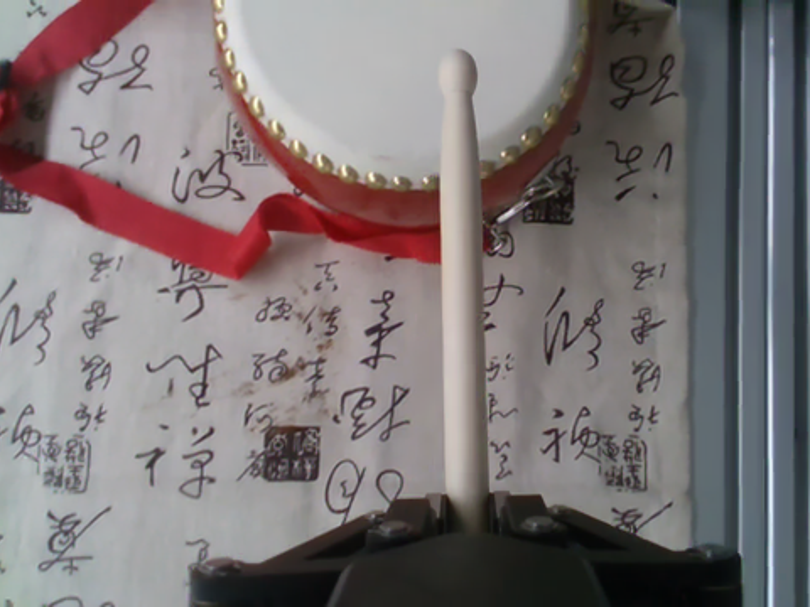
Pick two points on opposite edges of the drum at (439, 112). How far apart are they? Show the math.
True span ≈ 15.6 cm
Edge pixels: (237, 112), (577, 112)
Apparent span = 577 - 237 = 340 px
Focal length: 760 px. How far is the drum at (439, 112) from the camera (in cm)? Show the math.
Depth = focal length · true span / apparent span = 760 · 15.6 / 340 = 34.9 cm
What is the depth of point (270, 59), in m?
0.324
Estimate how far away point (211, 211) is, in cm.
43.1
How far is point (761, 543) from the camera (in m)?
0.434
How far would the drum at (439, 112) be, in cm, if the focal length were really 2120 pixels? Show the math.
Depth = focal length · true span / apparent span = 2120 · 15.6 / 340 = 97.3 cm
